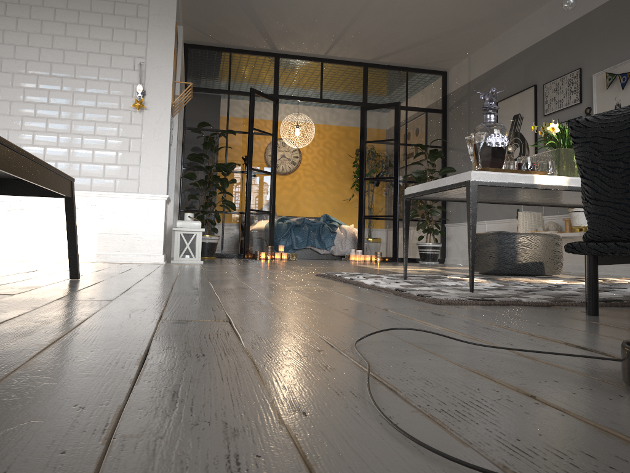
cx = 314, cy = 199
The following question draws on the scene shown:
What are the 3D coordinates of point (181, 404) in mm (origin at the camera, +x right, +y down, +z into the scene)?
(-141, 218, 577)

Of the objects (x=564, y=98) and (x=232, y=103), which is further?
(x=232, y=103)

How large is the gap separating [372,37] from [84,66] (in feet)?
12.9

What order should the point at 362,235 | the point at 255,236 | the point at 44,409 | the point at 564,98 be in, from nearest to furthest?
the point at 44,409 < the point at 564,98 < the point at 255,236 < the point at 362,235

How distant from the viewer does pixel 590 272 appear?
160cm

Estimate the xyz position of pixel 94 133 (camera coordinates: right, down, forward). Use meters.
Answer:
(-1.88, -0.56, 4.65)

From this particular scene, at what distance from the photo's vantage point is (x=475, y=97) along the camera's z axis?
7.64 metres

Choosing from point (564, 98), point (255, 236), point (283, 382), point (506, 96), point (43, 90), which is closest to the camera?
point (283, 382)

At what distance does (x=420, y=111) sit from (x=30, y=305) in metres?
7.55

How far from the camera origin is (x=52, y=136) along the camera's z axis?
4.57 meters

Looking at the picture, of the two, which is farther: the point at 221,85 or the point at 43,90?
the point at 221,85

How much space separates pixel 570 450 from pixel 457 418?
0.11m

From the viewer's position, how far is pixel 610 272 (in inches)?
198

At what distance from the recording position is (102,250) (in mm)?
4607

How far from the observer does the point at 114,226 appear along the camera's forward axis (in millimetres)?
4642

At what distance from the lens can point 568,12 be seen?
5.81m

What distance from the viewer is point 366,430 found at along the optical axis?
1.74 ft

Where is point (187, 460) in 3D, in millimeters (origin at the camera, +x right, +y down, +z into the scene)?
(-100, 206, 430)

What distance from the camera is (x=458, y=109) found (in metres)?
8.15

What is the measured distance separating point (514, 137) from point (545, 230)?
4.48ft

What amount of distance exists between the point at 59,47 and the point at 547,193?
4081 mm

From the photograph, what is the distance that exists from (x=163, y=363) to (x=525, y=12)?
6.67 meters

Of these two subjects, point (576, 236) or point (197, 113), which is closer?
point (576, 236)
